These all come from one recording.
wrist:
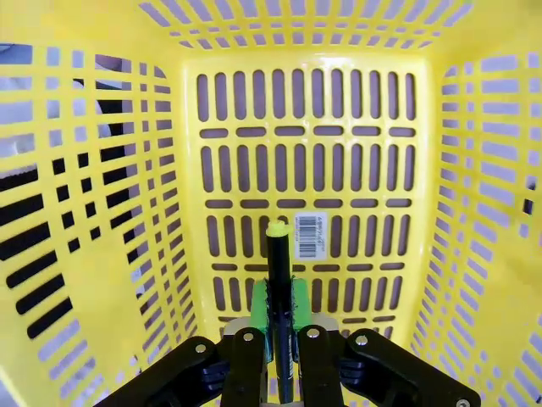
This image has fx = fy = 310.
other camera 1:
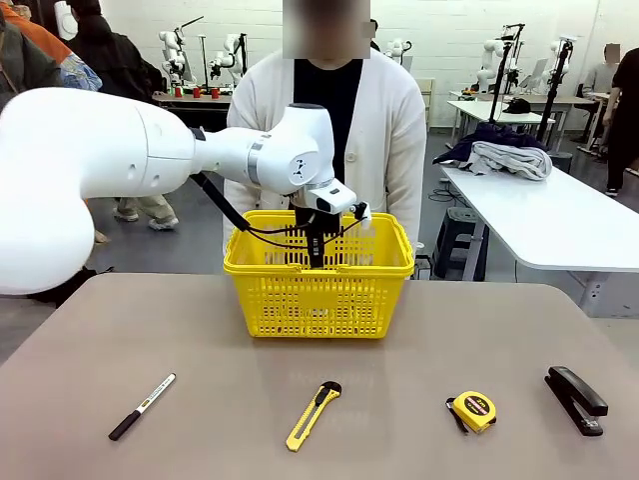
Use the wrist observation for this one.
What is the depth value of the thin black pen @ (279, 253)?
132 millimetres
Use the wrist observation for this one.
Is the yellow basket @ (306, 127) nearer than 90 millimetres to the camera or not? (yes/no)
No
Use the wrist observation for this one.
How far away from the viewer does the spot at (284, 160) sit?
220 millimetres
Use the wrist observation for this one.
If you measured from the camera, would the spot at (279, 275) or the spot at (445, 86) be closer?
The spot at (279, 275)
